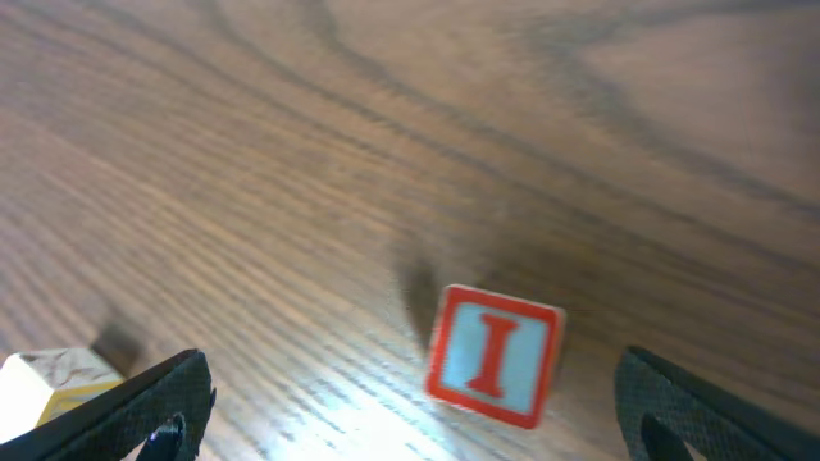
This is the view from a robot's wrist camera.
- Lateral offset, tool tip to the block at column 55, row 378? I need it in cm. Roughly is fine.
- 14 centimeters left
- How far past the fingertips, in the pointing direction, is the block at column 55, row 378? I need it in cm. Roughly is fine.
- 5 centimeters
